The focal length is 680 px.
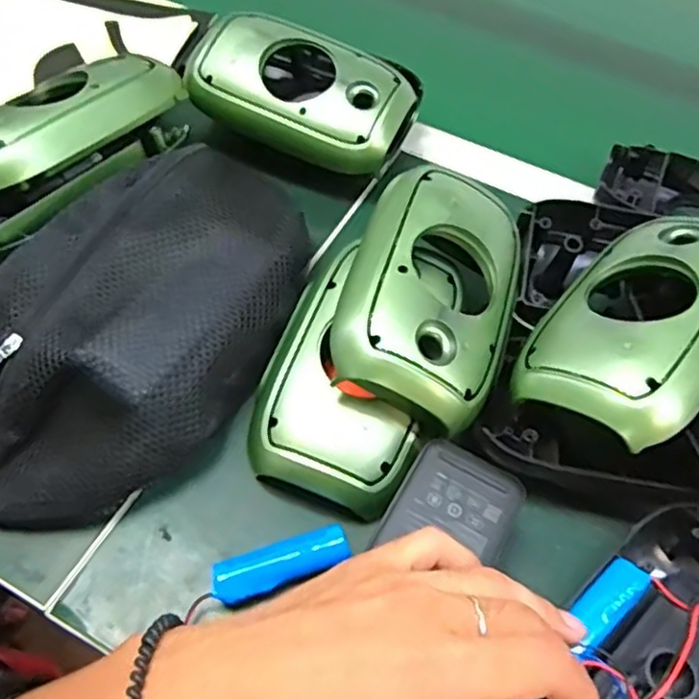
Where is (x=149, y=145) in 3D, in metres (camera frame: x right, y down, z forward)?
(-0.132, -0.134, 0.447)

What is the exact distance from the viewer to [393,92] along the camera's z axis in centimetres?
46.9

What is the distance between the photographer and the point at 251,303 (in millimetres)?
372

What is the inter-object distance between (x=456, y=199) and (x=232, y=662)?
0.859ft

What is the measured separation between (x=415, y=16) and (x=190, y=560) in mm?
1251

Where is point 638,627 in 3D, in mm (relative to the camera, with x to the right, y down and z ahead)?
(141, 136, 331)

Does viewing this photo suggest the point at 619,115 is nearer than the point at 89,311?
No

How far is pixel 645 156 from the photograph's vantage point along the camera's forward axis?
1.671 feet

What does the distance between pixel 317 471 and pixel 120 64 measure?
12.09 inches

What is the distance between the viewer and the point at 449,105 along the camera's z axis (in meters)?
1.47

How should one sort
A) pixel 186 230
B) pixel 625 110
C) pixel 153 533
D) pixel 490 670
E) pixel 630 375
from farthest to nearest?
pixel 625 110 > pixel 186 230 > pixel 153 533 > pixel 630 375 > pixel 490 670

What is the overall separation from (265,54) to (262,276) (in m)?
0.19

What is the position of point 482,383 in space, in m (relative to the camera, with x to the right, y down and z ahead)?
(0.068, 0.017, 0.347)

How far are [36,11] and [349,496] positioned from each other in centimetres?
54.7

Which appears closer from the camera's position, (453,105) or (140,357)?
(140,357)

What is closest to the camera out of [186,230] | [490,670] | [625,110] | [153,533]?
[490,670]

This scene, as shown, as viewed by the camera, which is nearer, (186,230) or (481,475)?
(481,475)

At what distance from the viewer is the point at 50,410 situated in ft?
1.15

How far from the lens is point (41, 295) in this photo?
36.2cm

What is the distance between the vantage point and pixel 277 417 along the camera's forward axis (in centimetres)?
35.5

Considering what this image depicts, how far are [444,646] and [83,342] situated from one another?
23.0 cm

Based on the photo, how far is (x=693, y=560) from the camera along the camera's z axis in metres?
0.35

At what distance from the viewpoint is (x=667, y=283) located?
0.38 metres
